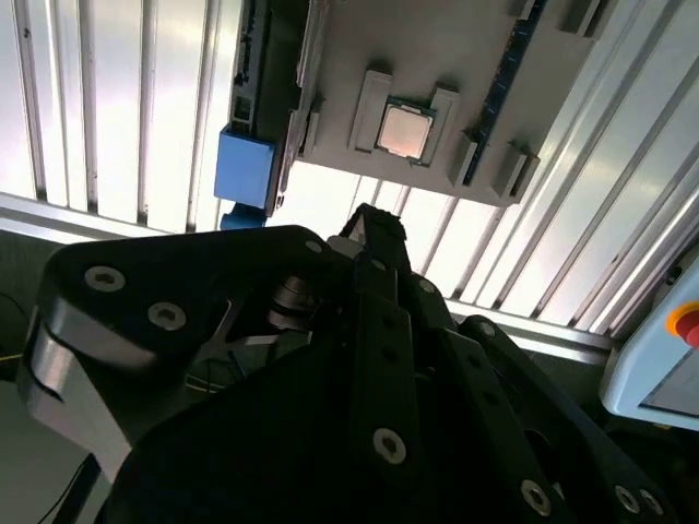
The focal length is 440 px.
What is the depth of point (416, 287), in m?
0.124
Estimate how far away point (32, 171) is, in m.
0.336
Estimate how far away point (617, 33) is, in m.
0.279
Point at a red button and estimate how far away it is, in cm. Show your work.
Position in the image: (688, 324)
Opposite edges: (687, 313), (687, 343)
Apparent size = 343 - 313 = 30 px
Physical size: about 2.4 cm
Depth = focal length * physical size / apparent size = 440 * 2.4 / 30 = 35.2 cm
